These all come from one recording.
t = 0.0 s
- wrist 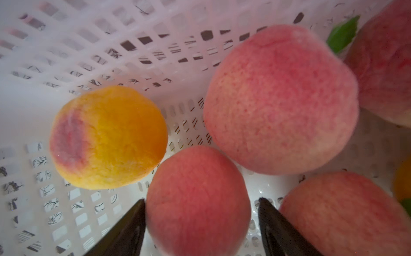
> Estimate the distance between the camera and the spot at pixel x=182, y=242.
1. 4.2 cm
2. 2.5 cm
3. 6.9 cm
3
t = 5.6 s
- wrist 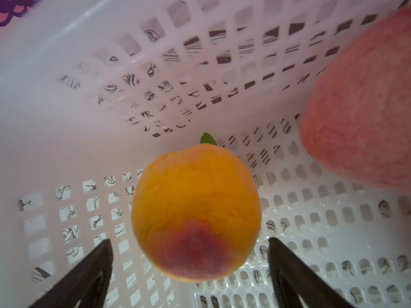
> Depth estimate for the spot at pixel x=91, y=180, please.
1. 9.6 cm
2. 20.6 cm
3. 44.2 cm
1
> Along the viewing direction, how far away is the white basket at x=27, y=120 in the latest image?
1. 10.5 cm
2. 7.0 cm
2
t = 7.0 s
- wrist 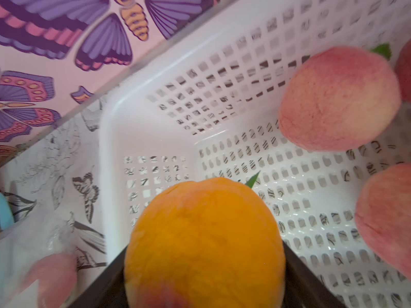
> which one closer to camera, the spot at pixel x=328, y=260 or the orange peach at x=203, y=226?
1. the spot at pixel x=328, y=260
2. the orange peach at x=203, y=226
2
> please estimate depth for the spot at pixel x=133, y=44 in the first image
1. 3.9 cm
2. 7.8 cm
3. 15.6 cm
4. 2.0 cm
2
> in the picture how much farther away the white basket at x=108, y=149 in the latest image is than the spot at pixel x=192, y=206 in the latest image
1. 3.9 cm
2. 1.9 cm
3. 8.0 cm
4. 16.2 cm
3
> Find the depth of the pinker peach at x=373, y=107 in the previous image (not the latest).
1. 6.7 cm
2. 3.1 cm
1
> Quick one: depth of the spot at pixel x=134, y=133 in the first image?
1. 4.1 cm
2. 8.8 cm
2
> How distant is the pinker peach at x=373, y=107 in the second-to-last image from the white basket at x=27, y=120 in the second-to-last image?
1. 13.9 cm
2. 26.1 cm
1
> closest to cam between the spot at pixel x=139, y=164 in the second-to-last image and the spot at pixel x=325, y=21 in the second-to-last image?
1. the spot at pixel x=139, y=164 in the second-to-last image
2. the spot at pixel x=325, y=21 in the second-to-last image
2
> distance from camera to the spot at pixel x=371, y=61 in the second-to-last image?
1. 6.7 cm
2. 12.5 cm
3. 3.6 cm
1
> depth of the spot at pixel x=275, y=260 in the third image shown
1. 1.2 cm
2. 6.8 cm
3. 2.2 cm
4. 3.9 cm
2
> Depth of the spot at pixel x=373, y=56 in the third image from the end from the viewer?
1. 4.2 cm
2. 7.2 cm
2
